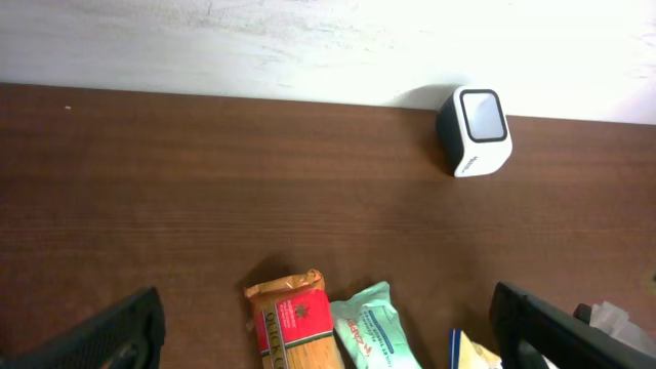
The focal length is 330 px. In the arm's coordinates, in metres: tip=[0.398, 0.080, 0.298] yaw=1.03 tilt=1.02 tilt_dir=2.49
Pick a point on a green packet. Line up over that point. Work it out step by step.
Green packet: at (365, 316)
Spot straight below the gripper: (276, 366)
Error right in the image ≈ 0.091 m
Error up in the image ≈ 0.049 m
Image right, in the arm's axes = (cos(yaw), sin(yaw)) = (cos(1.03), sin(1.03)) = (0.515, 0.857)
Image up, in the arm's axes = (-sin(yaw), cos(yaw)) = (-0.857, 0.515)
Move = error right × image right + error up × image up = 0.091 × (0.515, 0.857) + 0.049 × (-0.857, 0.515) = (0.005, 0.103) m
Target = tip + move = (0.398, 0.080) + (0.005, 0.103) = (0.403, 0.183) m
Length of the move = √(0.005² + 0.103²) = 0.103 m
Lined up before moving (within 0.02 m)? 0.103 ≥ 0.02, so no
